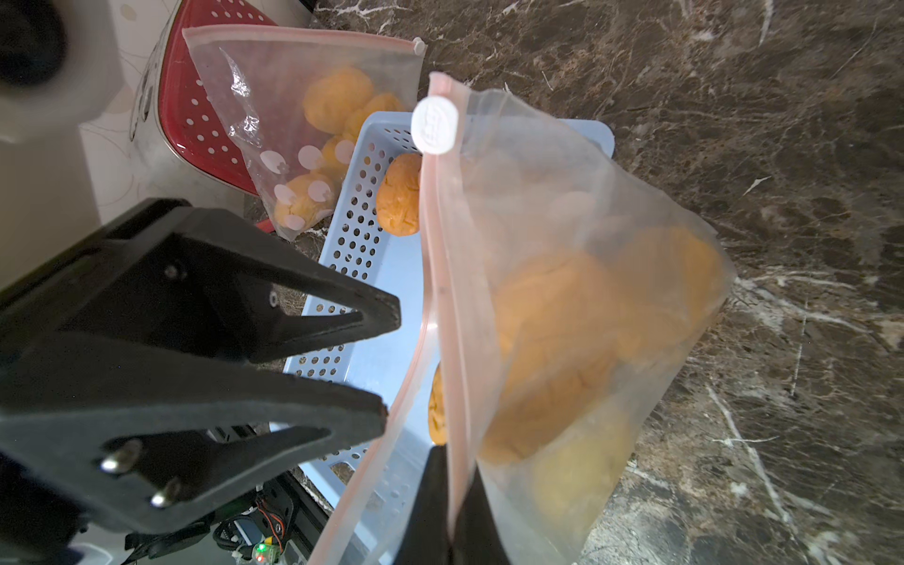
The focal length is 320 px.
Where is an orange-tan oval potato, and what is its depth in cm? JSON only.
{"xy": [400, 187], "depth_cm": 33.2}
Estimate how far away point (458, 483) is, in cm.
7.5
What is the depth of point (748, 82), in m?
0.241
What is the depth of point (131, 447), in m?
0.082
